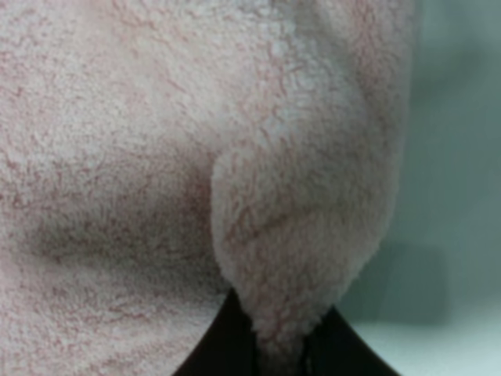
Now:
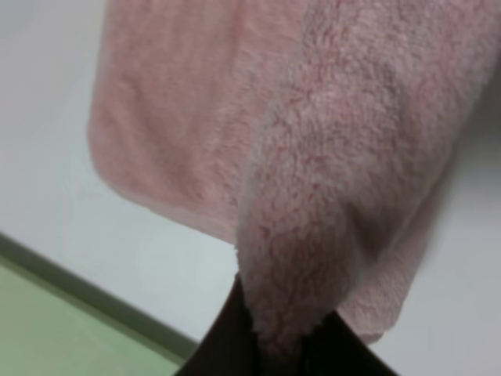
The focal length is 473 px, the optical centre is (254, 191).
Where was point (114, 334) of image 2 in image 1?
out of view
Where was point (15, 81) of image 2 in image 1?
out of view
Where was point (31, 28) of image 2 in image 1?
out of view
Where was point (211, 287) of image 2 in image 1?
out of view
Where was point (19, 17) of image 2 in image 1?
out of view
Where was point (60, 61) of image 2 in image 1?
out of view
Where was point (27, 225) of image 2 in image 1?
out of view
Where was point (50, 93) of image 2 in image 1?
out of view
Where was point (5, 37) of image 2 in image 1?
out of view
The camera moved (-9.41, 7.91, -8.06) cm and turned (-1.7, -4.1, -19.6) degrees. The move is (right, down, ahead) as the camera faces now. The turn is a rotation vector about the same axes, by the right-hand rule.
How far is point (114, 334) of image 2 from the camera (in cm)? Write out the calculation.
Match in image 1: out of view, so can't triangulate
Depth ≈ 25.7 cm
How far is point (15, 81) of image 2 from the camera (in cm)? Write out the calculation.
Match in image 1: out of view, so can't triangulate
Depth ≈ 24.3 cm
